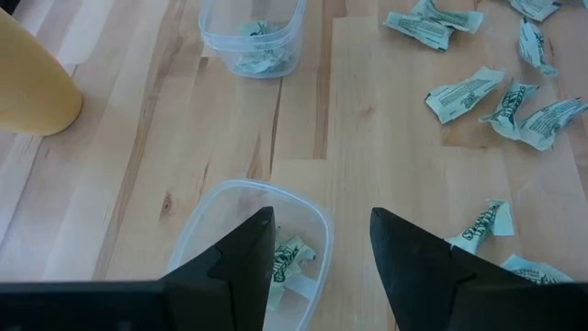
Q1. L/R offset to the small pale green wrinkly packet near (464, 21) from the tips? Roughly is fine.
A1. right by 5 inches

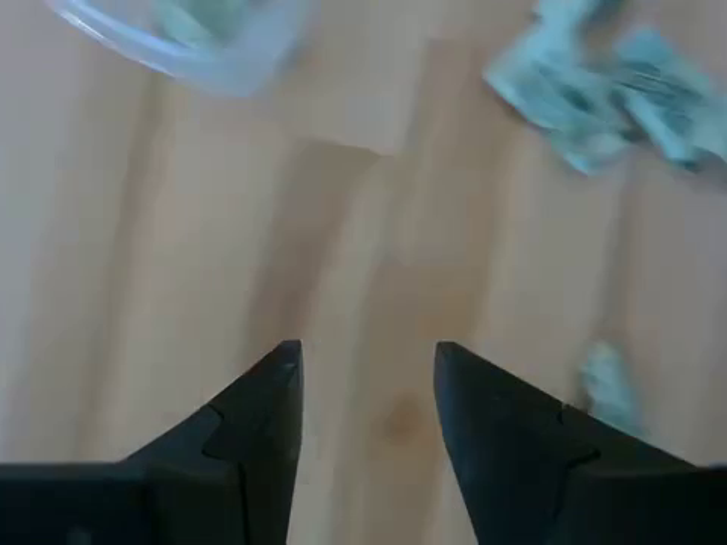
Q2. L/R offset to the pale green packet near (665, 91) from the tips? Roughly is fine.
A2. right by 5 inches

